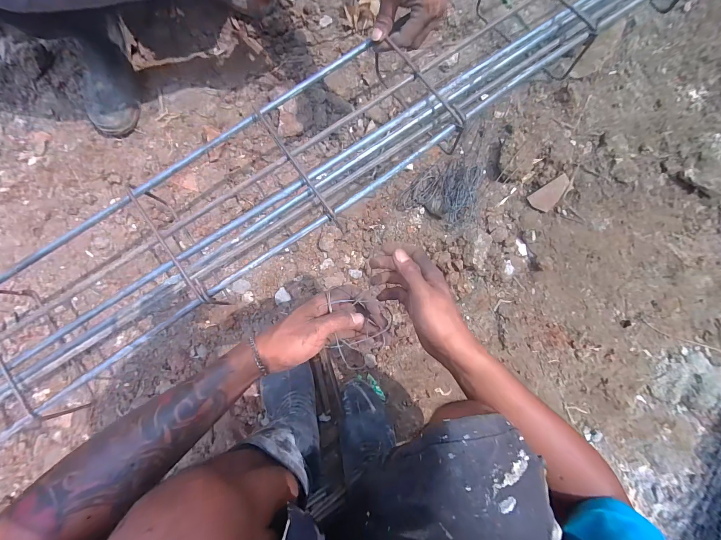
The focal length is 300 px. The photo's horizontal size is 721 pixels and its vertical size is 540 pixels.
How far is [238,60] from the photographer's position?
66.6cm

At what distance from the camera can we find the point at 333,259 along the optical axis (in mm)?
644

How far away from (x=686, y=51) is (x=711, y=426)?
2.638 feet

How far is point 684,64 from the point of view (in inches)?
26.83

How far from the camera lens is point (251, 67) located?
26.31 inches

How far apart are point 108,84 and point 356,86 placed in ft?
1.600

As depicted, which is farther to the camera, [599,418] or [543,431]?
[599,418]

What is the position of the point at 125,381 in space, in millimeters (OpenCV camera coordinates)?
(-458, 218, 593)

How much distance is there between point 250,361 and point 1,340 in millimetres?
659

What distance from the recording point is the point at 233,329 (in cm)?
61.9

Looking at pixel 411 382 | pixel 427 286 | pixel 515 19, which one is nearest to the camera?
pixel 427 286

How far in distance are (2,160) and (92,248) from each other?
0.848 feet

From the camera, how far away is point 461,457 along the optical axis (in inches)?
8.04

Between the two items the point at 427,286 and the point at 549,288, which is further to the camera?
the point at 549,288

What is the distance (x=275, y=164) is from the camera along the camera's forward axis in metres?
0.402

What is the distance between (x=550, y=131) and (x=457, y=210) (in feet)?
0.872

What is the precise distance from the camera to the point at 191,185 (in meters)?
0.623

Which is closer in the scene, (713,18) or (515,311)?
(515,311)

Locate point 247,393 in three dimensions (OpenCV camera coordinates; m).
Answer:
(-0.221, 0.241, 0.596)

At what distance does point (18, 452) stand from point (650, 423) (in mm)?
1207

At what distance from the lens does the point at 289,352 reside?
290 mm

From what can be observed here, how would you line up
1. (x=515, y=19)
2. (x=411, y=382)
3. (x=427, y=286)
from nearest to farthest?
(x=427, y=286) → (x=411, y=382) → (x=515, y=19)

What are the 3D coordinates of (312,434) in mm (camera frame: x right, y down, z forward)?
(-77, 267, 493)
